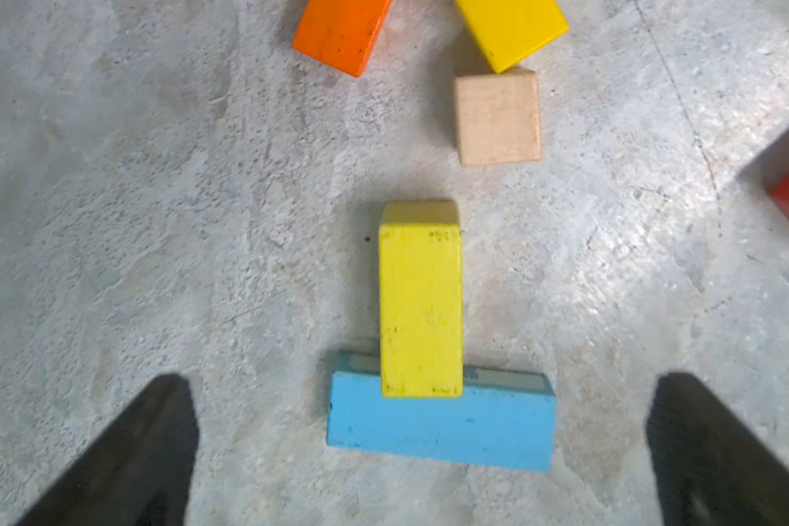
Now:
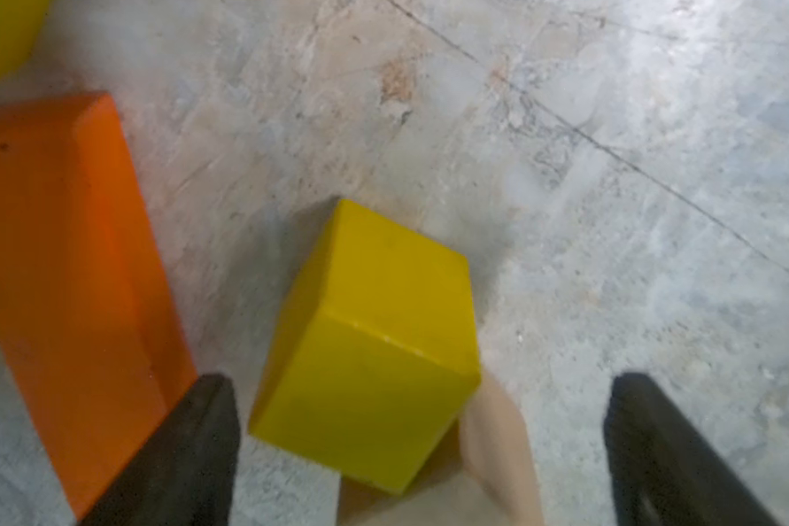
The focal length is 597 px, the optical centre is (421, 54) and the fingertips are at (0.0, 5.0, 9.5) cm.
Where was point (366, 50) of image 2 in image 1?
out of view
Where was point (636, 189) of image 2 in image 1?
[644, 41]
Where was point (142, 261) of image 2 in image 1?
out of view
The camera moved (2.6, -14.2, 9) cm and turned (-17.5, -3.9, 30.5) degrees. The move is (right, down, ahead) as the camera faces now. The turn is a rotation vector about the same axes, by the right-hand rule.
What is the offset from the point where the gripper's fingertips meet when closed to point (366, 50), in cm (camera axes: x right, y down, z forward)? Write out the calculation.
In image 1: out of view, so can't triangulate
Estimated depth ≈ 10.8 cm
Right of the camera = (x - centre x) * depth / focal length = (366 - 421) * 10.8 / 597 = -1.0 cm
Down from the camera = (y - centre y) * depth / focal length = (50 - 54) * 10.8 / 597 = -0.1 cm
From the fingertips = (right, down, depth) - fingertips = (-1.0, -0.1, 10.8) - (0.0, 5.0, 9.5) = (-1.0, -5.1, 1.3) cm
Between the fingers? no
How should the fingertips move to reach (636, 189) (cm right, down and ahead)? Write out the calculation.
In image 1: (644, 41)
Lens distortion: small
With the camera's turn undone = (644, 41) rotated by (17.5, 3.9, -30.5) degrees = (618, -283)
Parallax in y = -283 - 189 = -472 px
Pixels from centre = -283 - 54 = -337 px
Depth = (focal length * move down - pixels from centre * move ahead) / parallax = (597 * (-14.2) - (-337) * 9) / (-472) = (-8477.4 - (-3033)) / (-472) = -5444.4 / (-472) = 11.5 cm
Right of the camera ≈ 4.1 cm
Down from the camera ≈ 2.4 cm
From the fingertips = (right, down, depth) - fingertips = (4.1, 2.4, 11.5) - (0.0, 5.0, 9.5) = (4.1, -2.6, 2.0) cm
Between the fingers? no
